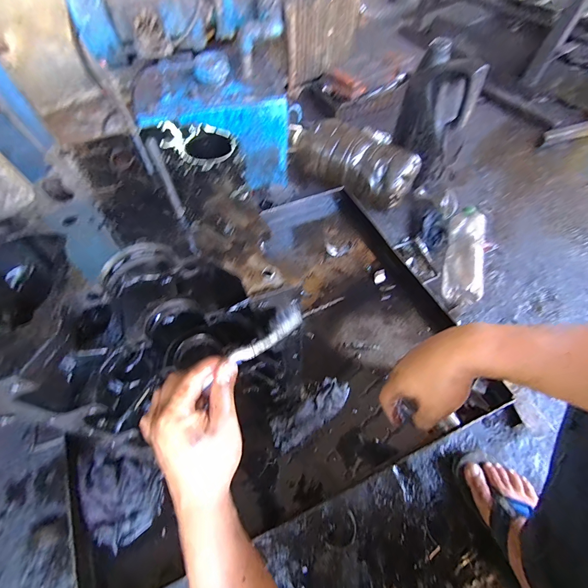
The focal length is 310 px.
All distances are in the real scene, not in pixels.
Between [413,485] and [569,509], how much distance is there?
0.280 m

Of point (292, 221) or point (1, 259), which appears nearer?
point (1, 259)

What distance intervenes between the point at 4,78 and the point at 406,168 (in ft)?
3.280

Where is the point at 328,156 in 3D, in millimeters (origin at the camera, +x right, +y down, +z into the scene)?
(100, -395, 902)

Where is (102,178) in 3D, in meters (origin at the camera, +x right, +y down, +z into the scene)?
(-0.229, -0.138, 0.375)

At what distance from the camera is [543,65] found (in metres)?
1.259

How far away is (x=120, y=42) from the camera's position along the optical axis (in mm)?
708

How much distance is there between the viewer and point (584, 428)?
0.310 meters

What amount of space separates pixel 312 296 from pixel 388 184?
377 mm

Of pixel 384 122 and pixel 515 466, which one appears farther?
pixel 384 122

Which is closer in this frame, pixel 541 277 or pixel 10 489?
pixel 10 489

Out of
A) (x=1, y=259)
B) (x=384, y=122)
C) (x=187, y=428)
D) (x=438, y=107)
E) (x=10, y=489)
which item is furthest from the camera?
(x=384, y=122)

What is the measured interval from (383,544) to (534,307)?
0.652 meters

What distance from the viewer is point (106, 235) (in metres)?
0.374

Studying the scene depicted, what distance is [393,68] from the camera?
1190 mm

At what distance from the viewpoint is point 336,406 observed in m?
0.618

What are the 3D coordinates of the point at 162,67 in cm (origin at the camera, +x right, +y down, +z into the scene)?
(-33.2, -57.1, 79.0)

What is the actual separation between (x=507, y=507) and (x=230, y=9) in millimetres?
1173

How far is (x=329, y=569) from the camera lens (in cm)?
52.4

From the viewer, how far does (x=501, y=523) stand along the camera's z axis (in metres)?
0.531

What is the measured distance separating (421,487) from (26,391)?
63.0 cm

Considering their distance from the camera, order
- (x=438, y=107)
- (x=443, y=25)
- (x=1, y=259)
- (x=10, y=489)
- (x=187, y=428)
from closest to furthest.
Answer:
(x=187, y=428)
(x=1, y=259)
(x=10, y=489)
(x=438, y=107)
(x=443, y=25)

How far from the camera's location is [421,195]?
0.943m
